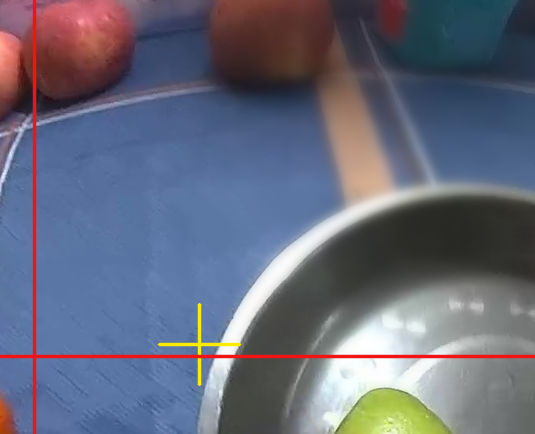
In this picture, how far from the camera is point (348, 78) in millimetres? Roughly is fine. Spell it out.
two hundred ninety-seven millimetres
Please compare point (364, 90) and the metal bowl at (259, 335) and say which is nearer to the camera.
the metal bowl at (259, 335)
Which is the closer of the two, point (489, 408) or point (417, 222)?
point (489, 408)
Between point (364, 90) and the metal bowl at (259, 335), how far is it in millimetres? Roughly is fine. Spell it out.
one hundred eighty-three millimetres
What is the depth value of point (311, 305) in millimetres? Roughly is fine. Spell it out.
one hundred eighty millimetres
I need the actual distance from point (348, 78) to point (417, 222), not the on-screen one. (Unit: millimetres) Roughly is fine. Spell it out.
one hundred thirty-seven millimetres
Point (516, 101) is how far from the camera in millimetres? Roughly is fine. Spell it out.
two hundred ninety millimetres
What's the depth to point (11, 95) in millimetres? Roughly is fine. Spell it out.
two hundred ninety-nine millimetres
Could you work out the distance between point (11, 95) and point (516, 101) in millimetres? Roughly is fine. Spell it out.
three hundred forty-two millimetres
